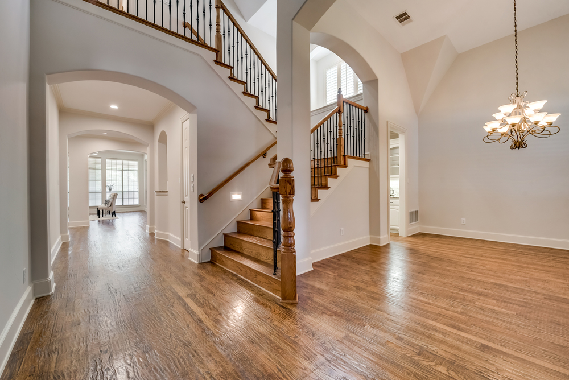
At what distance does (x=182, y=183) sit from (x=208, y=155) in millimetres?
1221

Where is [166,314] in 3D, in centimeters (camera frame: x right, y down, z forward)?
(-100, 106, 203)

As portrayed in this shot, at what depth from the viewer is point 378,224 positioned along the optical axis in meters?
4.41

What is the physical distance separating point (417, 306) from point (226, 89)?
3.74 metres

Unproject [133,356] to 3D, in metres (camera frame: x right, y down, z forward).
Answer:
(-0.96, 1.06, 1.52)

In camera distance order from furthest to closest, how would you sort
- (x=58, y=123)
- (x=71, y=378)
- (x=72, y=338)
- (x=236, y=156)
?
(x=58, y=123), (x=236, y=156), (x=72, y=338), (x=71, y=378)

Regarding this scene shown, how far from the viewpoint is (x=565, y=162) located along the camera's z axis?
4.04 meters

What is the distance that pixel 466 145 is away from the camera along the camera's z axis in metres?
5.04

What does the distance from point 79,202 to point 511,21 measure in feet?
36.0

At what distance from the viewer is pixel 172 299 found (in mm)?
2316

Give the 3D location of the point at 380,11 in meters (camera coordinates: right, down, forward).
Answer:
(1.62, -2.99, 4.01)

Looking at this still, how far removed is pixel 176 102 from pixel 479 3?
5.03 m

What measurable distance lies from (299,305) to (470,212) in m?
4.76

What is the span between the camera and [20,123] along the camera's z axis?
80.5 inches

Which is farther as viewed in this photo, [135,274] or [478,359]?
[135,274]

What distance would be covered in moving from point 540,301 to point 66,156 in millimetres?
8160

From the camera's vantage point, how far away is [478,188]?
16.1ft

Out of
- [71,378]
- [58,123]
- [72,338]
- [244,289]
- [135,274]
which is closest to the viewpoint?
[71,378]

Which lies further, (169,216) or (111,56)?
(169,216)

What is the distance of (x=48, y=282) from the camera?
2.41 m

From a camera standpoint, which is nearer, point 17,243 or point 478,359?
point 478,359

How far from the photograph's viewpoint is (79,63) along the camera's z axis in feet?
8.34

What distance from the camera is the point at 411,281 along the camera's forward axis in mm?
2693
